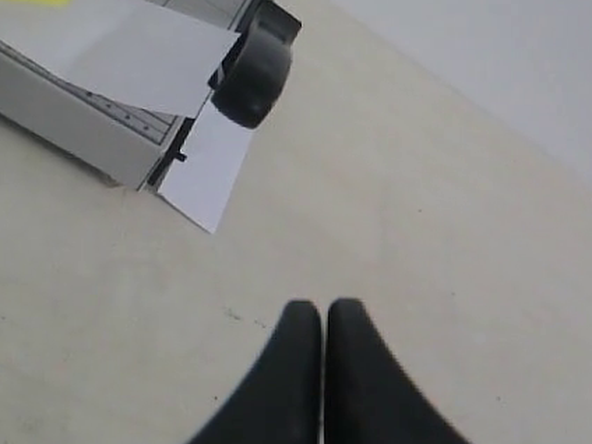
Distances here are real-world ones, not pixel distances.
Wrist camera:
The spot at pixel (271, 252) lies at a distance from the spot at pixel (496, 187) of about 28 cm.
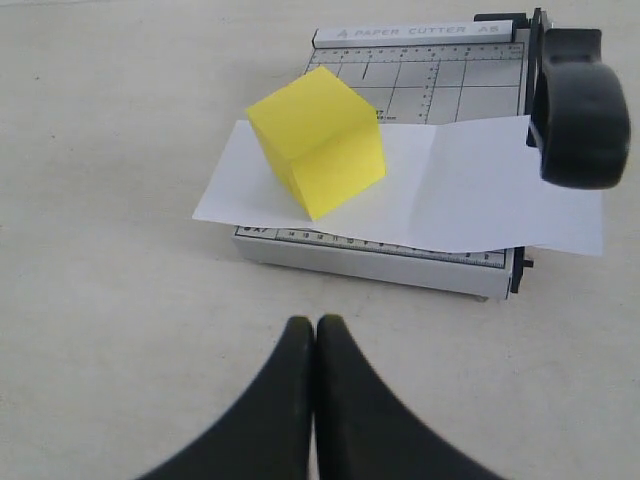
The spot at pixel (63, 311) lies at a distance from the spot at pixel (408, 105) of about 30 cm.
